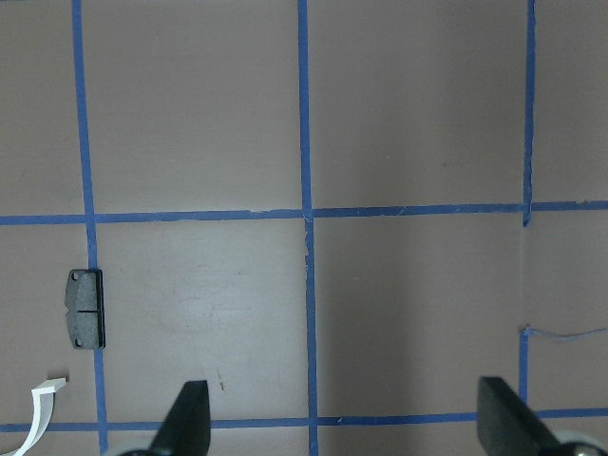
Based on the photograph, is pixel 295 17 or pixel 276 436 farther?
pixel 276 436

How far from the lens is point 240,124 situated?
18.82 inches

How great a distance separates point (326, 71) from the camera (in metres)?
0.474

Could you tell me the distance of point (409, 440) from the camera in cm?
50.9

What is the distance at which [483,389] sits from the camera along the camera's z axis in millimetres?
140

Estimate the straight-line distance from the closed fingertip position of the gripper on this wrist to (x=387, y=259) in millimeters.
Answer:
341

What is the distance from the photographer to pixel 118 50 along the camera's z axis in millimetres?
471

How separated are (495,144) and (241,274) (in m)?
0.313

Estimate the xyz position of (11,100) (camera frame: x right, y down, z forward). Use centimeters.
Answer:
(-31.9, -14.0, 47.4)

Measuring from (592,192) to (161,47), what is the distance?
0.497 metres

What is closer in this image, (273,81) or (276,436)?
(273,81)

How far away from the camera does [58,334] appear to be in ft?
1.628

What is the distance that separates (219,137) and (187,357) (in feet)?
0.820

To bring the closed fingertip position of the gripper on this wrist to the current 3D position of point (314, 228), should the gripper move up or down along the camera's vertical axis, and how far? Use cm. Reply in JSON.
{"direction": "up", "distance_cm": 5.9}

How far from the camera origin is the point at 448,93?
1.565ft

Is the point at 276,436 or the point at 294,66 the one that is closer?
the point at 294,66

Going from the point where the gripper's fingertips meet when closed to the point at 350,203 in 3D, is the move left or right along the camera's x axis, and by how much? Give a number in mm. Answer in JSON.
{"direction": "right", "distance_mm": 36}

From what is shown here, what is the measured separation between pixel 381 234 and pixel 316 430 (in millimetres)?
239

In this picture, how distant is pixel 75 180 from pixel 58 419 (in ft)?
0.900

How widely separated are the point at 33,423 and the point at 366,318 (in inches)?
15.12

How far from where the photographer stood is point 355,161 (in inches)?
19.00

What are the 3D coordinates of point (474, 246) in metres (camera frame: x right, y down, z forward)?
(0.187, 0.019, 0.491)

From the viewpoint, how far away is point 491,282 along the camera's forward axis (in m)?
0.495

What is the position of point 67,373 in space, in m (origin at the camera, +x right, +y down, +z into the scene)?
(-0.271, 0.164, 0.500)

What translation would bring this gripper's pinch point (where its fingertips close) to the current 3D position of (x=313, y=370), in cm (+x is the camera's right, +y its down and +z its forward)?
(-0.5, 10.3, 34.1)
